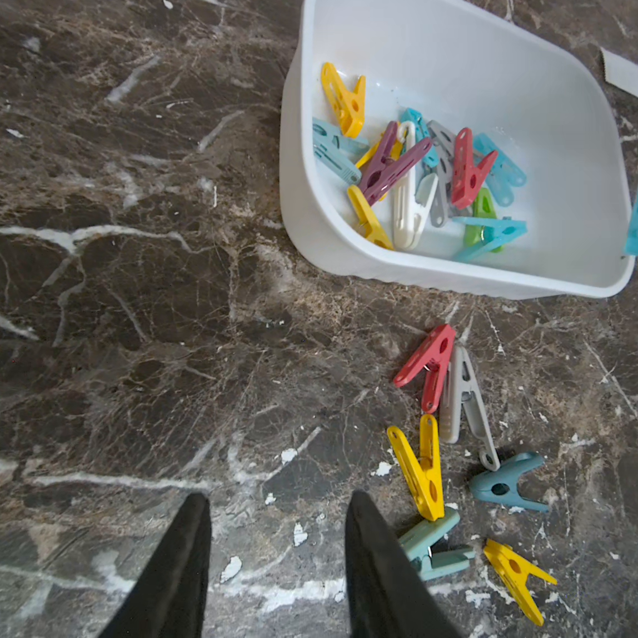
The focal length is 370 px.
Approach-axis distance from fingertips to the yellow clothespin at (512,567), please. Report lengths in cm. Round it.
8

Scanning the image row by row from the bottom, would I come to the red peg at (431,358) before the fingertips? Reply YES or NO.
NO

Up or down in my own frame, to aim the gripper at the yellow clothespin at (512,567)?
down

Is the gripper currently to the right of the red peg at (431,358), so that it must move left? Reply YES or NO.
NO

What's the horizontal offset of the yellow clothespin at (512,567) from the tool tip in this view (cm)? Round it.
right by 15

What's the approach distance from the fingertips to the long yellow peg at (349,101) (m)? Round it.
0.20

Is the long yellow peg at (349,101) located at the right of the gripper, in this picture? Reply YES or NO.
YES

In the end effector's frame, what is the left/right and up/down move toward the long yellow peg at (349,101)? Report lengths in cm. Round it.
right by 5, up by 9

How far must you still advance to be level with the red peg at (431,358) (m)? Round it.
0.14

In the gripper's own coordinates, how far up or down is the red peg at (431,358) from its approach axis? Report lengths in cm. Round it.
down by 5

